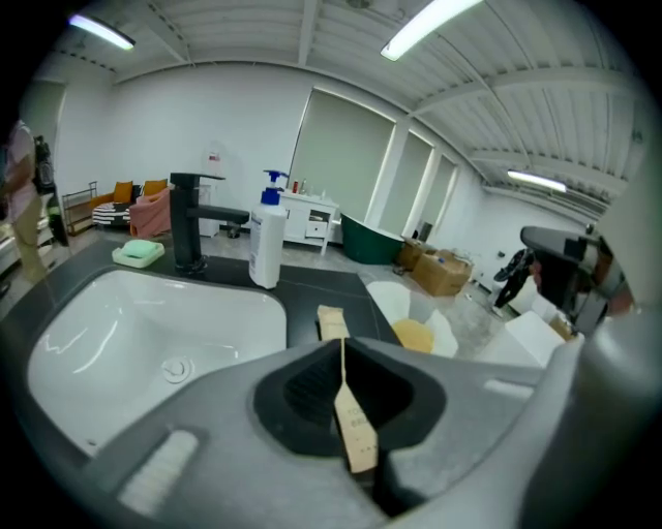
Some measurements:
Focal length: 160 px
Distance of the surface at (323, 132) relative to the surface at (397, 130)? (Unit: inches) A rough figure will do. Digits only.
52
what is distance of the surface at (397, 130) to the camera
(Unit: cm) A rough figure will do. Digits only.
216
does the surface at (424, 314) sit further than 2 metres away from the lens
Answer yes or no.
no
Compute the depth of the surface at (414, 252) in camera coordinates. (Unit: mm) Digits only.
2480
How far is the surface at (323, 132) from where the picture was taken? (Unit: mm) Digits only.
2008
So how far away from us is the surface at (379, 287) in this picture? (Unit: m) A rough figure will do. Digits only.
1.28
